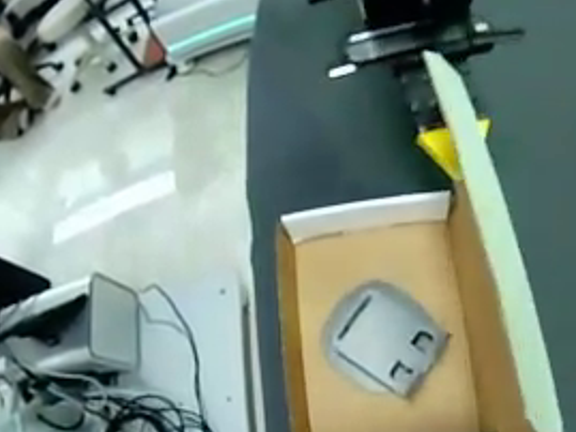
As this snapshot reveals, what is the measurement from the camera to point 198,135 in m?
1.642

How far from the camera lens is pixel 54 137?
204.0cm

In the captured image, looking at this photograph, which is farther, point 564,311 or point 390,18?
point 564,311

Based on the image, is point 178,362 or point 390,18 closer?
point 390,18

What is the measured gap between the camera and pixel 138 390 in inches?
43.88

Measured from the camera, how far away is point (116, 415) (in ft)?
3.499

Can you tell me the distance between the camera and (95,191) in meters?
1.720

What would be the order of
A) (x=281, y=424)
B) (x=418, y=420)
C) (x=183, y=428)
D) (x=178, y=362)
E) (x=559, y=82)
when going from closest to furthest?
(x=418, y=420), (x=281, y=424), (x=559, y=82), (x=183, y=428), (x=178, y=362)

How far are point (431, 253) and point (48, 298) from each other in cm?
107.7

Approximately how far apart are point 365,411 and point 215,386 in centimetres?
81.8

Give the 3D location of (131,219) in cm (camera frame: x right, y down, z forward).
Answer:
(-56.8, -2.0, 157.0)

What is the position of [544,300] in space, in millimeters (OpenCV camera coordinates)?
(209, 62, 320)

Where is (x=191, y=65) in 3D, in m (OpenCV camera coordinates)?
(-0.437, -0.661, 1.838)

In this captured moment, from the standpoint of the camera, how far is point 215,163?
154.9 cm

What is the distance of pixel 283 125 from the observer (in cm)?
48.5

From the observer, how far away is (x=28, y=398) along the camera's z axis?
3.343 feet

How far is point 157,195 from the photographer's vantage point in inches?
62.03

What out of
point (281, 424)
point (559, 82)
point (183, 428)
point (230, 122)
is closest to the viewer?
point (281, 424)

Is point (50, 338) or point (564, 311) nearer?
point (564, 311)

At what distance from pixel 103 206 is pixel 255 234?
1410mm

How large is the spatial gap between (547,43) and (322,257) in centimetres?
37.2

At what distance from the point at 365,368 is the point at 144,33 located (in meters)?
2.279

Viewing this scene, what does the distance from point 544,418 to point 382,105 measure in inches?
15.04
